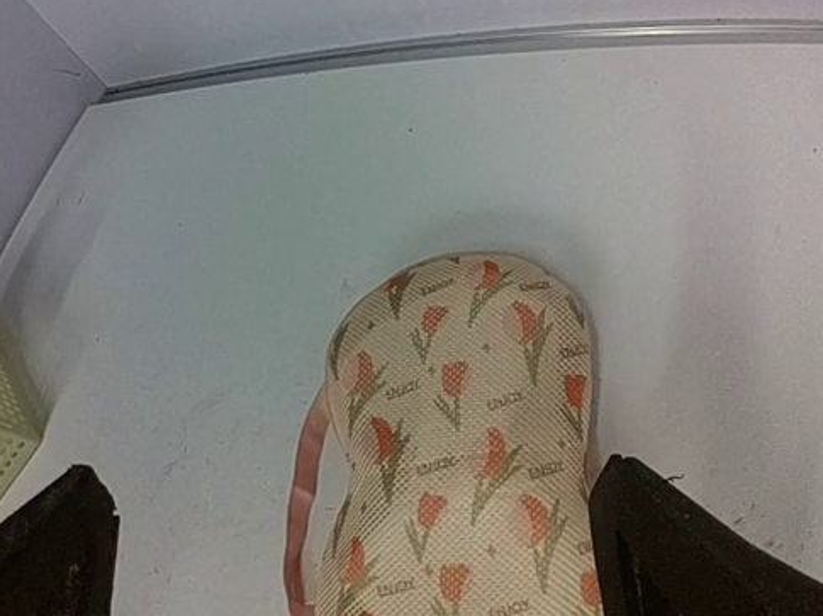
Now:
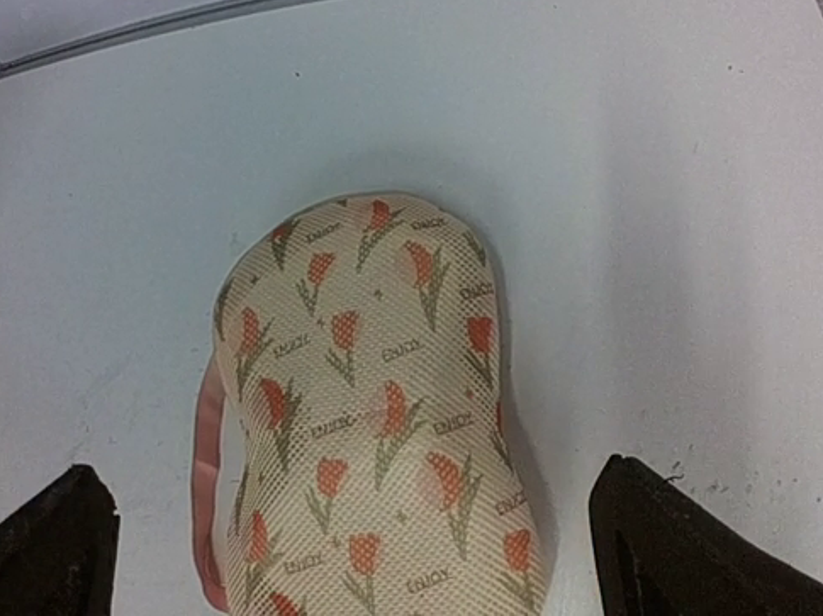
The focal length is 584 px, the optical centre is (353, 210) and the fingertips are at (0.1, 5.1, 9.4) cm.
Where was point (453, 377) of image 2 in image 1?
[549, 428]
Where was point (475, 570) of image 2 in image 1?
[553, 603]
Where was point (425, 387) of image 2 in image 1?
[524, 435]
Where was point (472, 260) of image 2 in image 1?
[572, 322]
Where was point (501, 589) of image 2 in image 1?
out of view
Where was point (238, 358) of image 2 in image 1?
[351, 397]
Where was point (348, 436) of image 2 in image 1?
[450, 475]
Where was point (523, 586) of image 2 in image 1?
out of view
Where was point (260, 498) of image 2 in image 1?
[361, 525]
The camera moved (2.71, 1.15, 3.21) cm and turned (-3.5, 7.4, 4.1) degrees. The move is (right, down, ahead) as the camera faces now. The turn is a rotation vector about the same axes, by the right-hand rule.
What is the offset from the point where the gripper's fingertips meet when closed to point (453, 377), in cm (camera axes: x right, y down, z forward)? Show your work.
Same point in image 1: (549, 428)
Lens distortion: too large to triangulate
Depth ≈ 28.7 cm
Right of the camera ≈ 5.1 cm
Down from the camera ≈ 8.5 cm
From the fingertips = (right, down, depth) - fingertips = (5.1, 8.5, 28.7) - (0.1, 5.1, 9.4) = (5.0, 3.4, 19.3) cm
If I closed now, would that point be between the fingertips? no
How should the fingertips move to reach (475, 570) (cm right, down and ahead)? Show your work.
Same point in image 1: (553, 603)
Lens distortion: too large to triangulate
Depth ≈ 23.4 cm
Right of the camera ≈ 5.7 cm
Down from the camera ≈ 16.9 cm
From the fingertips = (right, down, depth) - fingertips = (5.7, 16.9, 23.4) - (0.1, 5.1, 9.4) = (5.6, 11.8, 14.0) cm
If I closed now, would that point be between the fingertips? no
